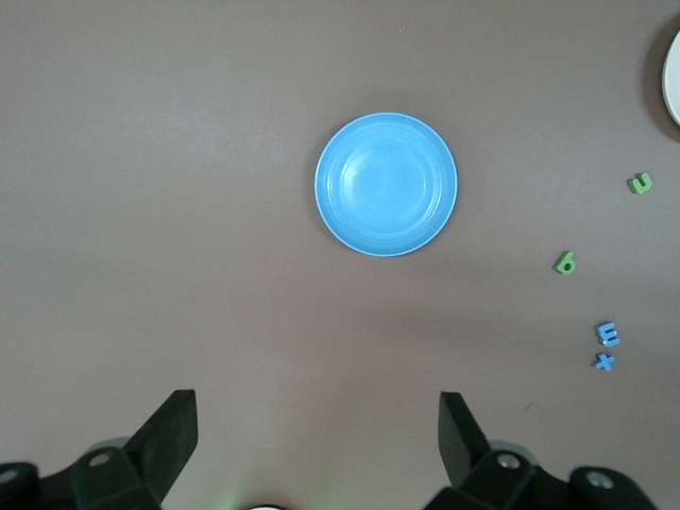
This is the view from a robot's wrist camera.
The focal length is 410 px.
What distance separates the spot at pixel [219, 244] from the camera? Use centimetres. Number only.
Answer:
62.2
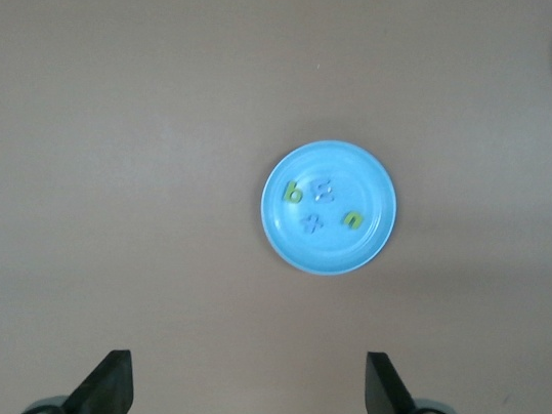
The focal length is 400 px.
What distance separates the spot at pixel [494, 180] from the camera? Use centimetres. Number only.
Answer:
60.2
